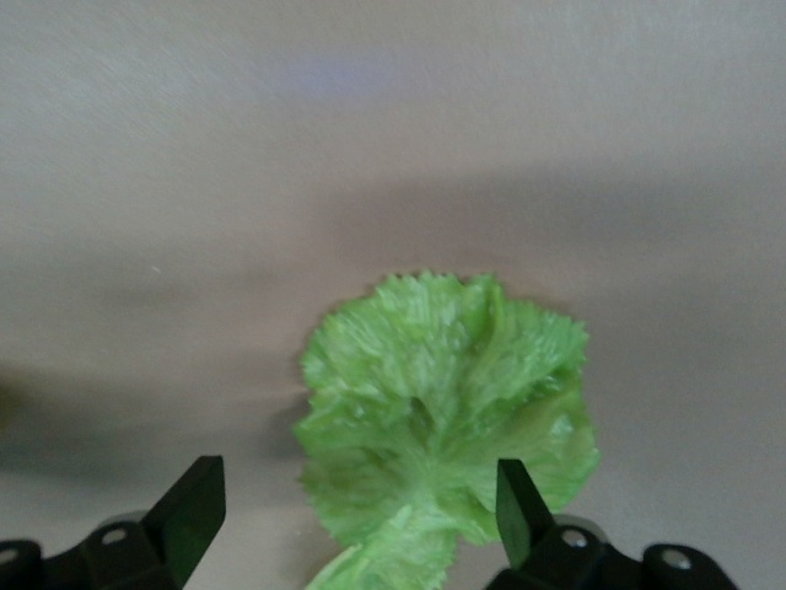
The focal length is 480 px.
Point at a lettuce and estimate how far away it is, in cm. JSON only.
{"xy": [445, 407], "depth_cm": 18.3}
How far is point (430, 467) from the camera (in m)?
0.188
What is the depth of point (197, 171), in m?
0.160
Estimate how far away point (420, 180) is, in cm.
16.7
